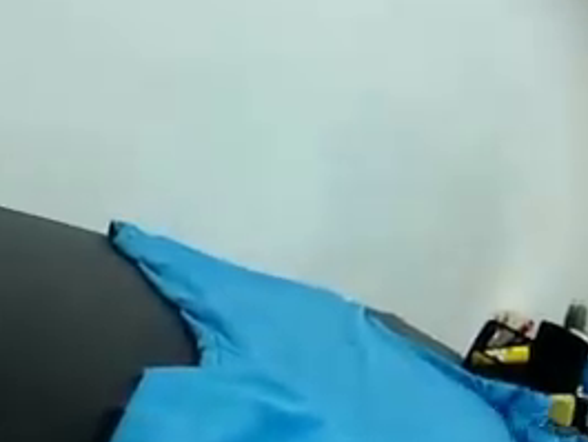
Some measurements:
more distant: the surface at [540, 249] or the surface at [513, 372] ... the surface at [540, 249]
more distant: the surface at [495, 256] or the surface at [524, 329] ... the surface at [495, 256]
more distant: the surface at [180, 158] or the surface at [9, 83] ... the surface at [180, 158]
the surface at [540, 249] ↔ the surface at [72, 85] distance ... 1.642 m
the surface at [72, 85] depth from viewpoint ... 0.557 m
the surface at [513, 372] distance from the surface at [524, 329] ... 0.100 m
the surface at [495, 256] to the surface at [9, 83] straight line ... 1.330 m
